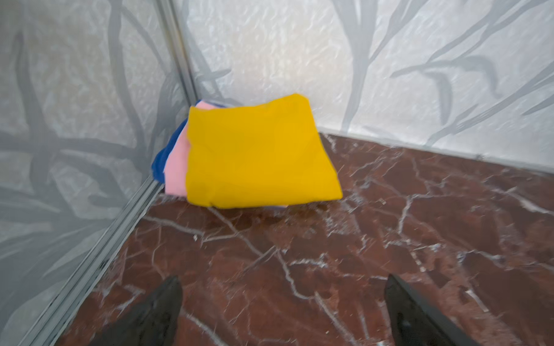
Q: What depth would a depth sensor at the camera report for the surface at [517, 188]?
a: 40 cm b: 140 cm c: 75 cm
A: a
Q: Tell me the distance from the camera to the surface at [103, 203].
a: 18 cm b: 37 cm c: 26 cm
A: b
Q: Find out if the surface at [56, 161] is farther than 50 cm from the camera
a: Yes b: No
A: b
